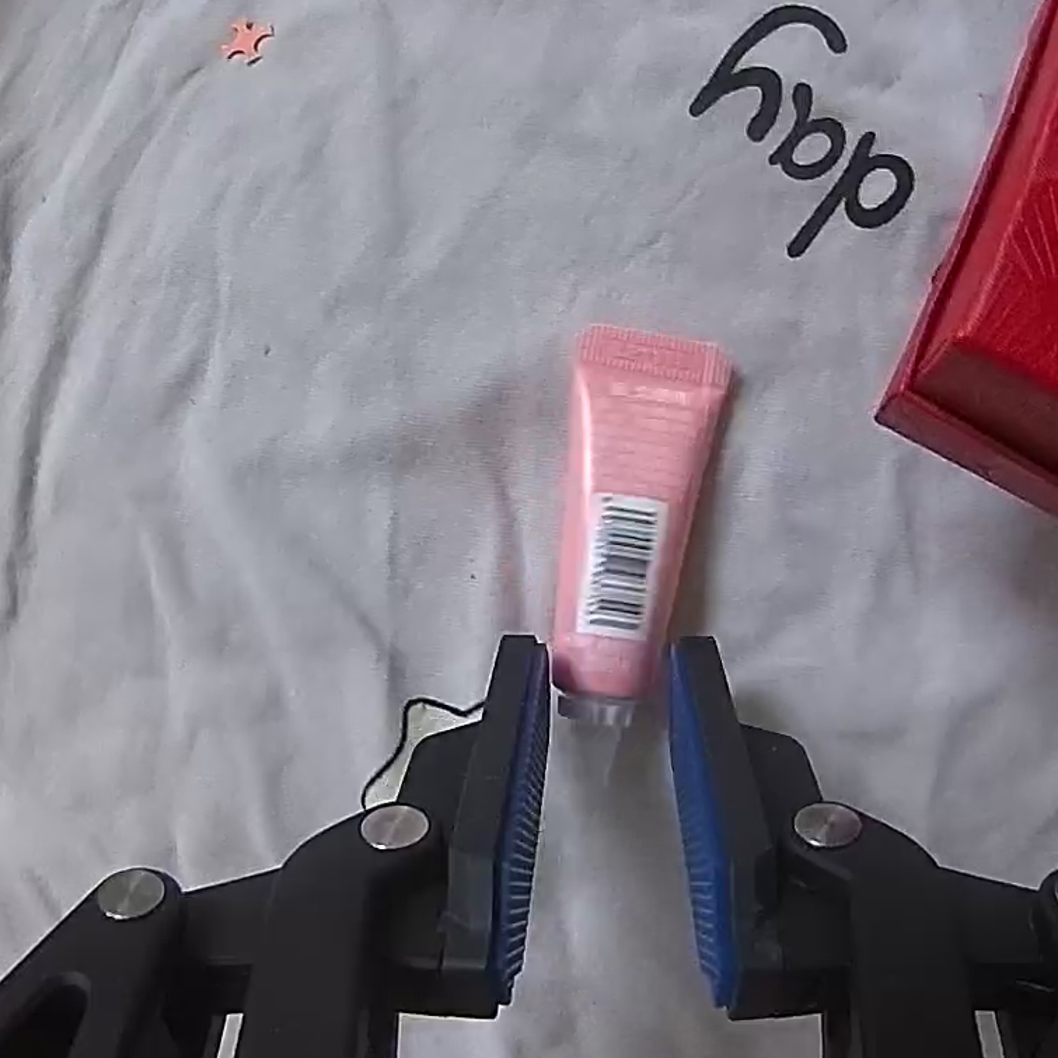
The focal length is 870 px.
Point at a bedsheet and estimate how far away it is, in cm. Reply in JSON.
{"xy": [125, 20], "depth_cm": 16.7}
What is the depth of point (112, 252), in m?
0.161
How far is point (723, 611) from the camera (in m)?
0.151
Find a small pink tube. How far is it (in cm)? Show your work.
Location: (646, 393)
Opposite edges: (594, 716), (657, 335)
Size in the image = √((657 - 594)² + (716 - 335)²) = 386 px
Physical size ≈ 6.8 cm
Depth = focal length × physical size / size in the image = 870 × 6.8 / 386 = 15.3 cm
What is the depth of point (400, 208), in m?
0.160
